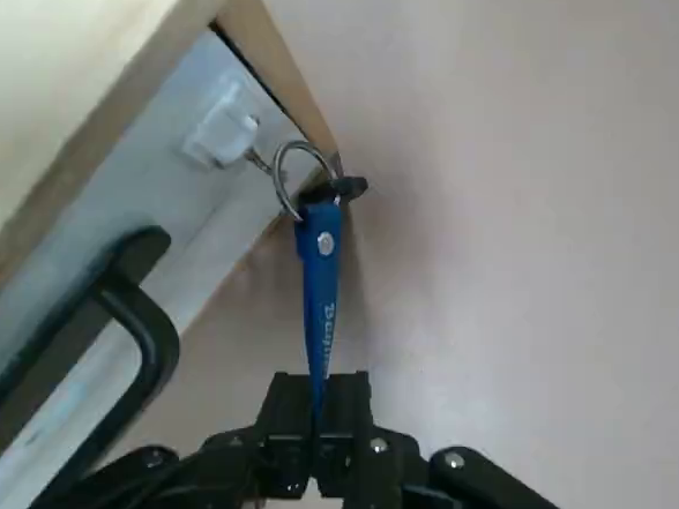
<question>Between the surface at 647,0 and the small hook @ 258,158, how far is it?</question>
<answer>10.4 inches</answer>
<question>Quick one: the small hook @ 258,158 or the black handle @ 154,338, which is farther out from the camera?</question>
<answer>The small hook</answer>
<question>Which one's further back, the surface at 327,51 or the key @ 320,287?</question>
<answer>The surface at 327,51</answer>
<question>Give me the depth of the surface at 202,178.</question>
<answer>5.6 inches</answer>
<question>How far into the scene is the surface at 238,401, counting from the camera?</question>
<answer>11.9 inches</answer>
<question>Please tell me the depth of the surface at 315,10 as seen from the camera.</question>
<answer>11.2 inches</answer>
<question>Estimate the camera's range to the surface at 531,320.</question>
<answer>11.0 inches</answer>
